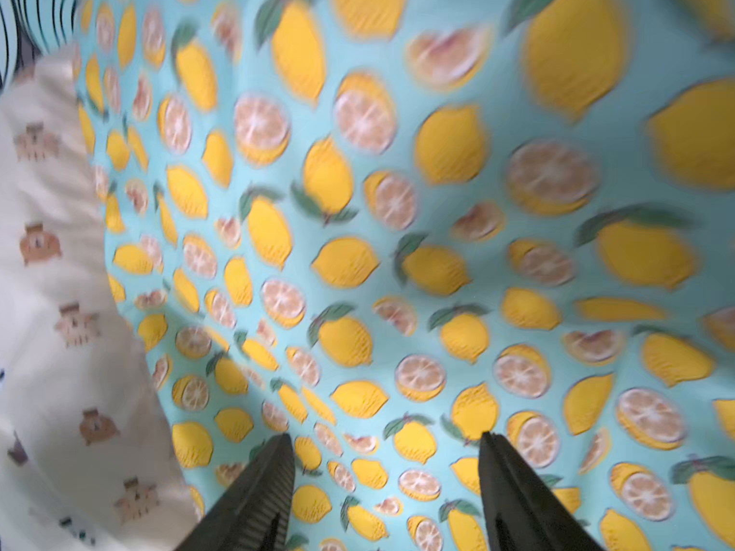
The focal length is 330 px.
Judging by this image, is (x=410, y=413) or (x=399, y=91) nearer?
(x=399, y=91)

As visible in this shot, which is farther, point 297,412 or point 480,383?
point 297,412

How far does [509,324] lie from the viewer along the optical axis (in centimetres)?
13.2

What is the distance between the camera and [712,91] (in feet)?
0.252

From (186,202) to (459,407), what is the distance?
16.2 cm

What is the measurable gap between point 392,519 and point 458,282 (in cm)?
14.2

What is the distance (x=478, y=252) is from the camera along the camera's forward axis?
119 millimetres

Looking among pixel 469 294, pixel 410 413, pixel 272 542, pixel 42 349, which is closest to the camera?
pixel 272 542

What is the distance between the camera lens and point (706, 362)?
0.112 meters

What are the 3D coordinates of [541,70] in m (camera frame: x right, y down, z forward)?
(0.047, -0.052, 0.086)

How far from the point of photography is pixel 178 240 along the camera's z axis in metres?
0.180

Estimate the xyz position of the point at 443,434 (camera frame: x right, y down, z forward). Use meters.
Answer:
(0.036, 0.071, 0.156)

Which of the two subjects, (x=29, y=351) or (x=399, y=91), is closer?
(x=399, y=91)

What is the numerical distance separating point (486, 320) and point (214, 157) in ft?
0.441

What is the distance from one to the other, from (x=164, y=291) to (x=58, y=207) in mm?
141

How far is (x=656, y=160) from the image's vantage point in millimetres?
96

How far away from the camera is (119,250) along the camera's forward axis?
0.219m

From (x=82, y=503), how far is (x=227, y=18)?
35.2cm

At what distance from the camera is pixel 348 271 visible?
0.135 meters

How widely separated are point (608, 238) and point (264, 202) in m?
0.129

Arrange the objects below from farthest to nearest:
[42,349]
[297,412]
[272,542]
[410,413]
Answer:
[42,349]
[297,412]
[410,413]
[272,542]

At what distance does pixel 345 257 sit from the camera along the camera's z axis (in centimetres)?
13.3

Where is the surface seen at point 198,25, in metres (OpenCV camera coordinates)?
(-0.066, -0.092, 0.127)
